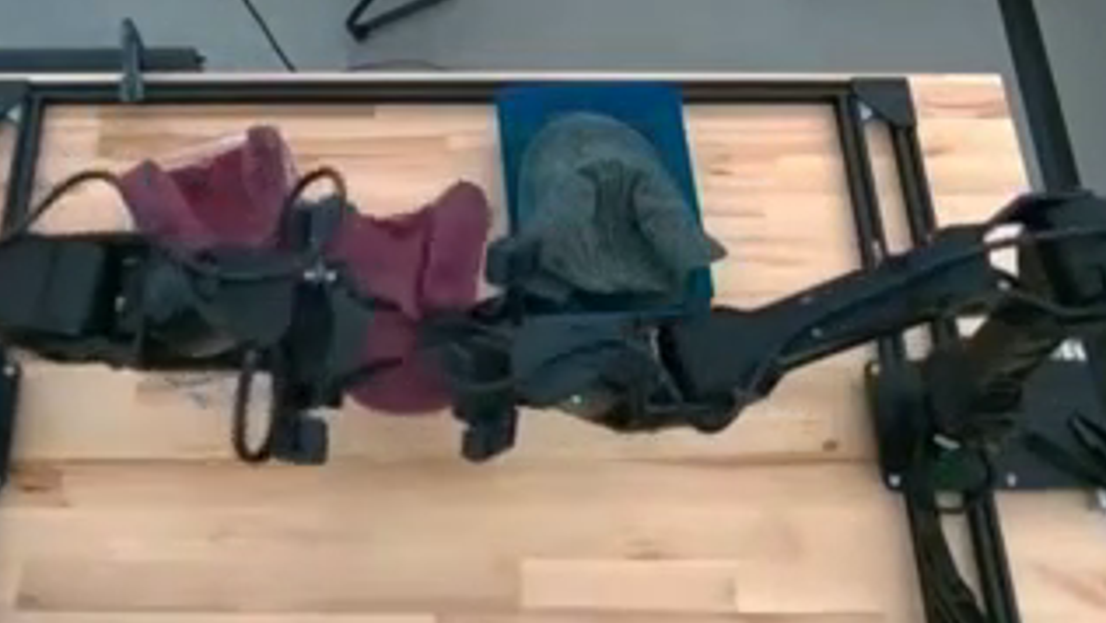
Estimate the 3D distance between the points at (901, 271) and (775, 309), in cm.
8.6
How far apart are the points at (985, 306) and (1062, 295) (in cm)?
5.4
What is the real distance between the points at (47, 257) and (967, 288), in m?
0.555
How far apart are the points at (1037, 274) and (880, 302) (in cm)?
10.8
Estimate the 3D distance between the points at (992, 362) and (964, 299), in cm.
19.9
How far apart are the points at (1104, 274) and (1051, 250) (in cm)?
3.4
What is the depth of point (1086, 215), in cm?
68.0
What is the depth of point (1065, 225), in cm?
68.4
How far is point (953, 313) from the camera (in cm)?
67.6
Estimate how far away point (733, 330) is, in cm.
76.2
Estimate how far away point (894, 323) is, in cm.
69.8
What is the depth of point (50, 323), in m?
0.663
